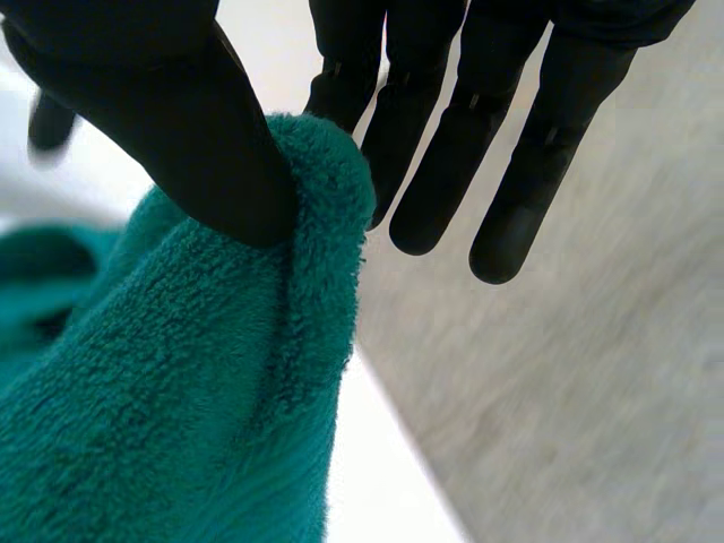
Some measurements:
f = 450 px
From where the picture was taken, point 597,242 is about 55.8 centimetres away.
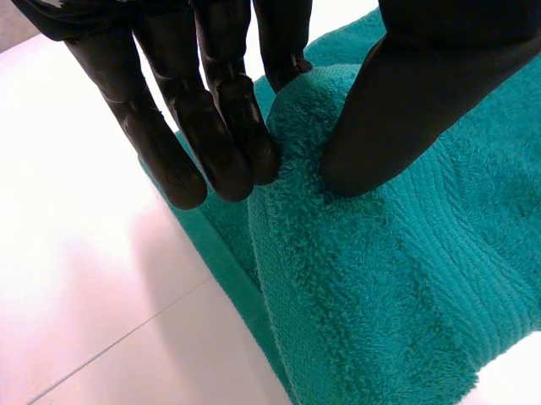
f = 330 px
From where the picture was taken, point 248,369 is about 17.1 centimetres away.
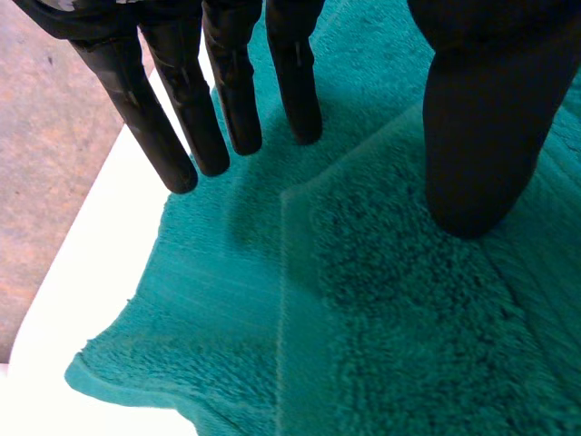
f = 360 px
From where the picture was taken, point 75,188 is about 45.1 centimetres away.
